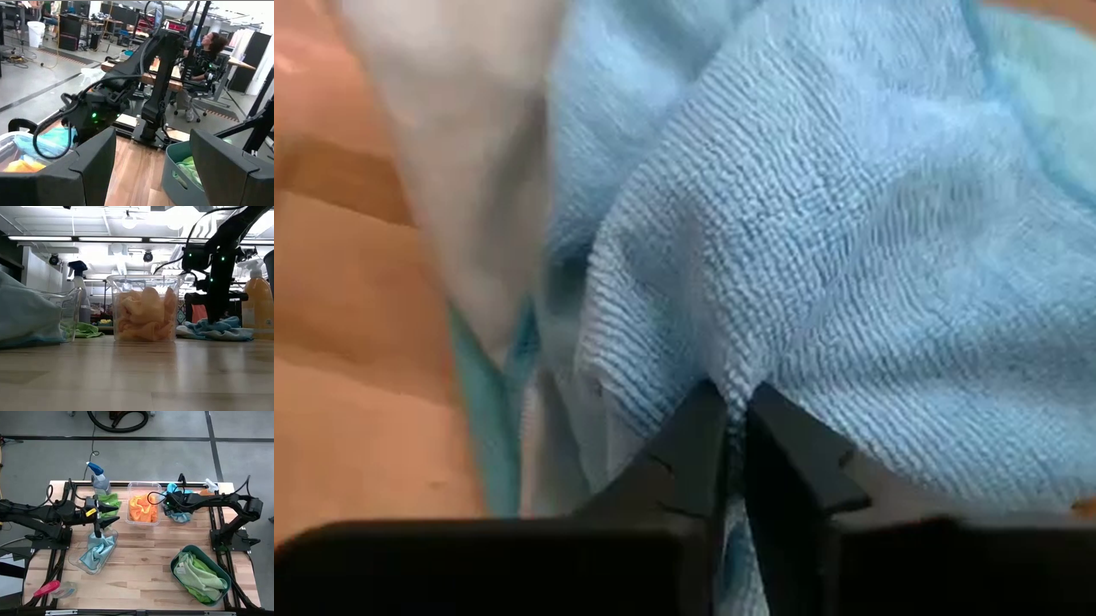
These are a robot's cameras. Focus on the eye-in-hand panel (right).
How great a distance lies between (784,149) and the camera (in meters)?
0.104

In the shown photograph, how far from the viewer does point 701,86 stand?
0.354 feet

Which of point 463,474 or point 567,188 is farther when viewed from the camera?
point 463,474

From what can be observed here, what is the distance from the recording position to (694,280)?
10.0 centimetres

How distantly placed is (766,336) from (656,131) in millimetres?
48

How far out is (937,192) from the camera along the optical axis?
0.117 metres

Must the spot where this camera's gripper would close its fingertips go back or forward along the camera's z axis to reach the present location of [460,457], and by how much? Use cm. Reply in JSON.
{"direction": "forward", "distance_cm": 3.7}

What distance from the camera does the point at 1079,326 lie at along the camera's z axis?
121 millimetres

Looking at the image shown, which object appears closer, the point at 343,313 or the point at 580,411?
the point at 580,411

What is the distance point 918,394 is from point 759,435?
0.044 metres

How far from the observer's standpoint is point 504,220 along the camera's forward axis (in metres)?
0.129

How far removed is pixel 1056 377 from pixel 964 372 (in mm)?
24

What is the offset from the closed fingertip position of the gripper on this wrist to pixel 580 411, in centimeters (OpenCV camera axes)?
(-3.2, 0.3, 0.7)

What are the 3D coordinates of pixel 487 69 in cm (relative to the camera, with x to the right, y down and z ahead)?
(-4.4, -5.3, 12.3)

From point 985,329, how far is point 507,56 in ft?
0.390

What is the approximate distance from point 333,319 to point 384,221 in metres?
0.029

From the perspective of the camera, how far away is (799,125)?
106mm

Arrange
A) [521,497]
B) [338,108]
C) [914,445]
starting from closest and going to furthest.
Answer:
1. [914,445]
2. [521,497]
3. [338,108]

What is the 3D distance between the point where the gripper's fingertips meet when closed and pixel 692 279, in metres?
0.027

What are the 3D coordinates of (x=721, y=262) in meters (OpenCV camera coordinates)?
(0.007, -0.008, 0.098)

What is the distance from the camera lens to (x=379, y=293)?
14.8cm

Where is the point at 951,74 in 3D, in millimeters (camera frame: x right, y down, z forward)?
(61, -53, 125)

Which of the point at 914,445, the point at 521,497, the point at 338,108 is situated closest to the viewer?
the point at 914,445

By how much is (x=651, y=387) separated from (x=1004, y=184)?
0.304 ft

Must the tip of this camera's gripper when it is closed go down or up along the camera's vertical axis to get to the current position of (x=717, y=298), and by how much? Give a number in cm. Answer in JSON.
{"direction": "up", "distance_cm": 2.0}

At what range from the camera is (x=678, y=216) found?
0.102 m

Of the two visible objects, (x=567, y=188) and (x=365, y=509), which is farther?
(x=365, y=509)
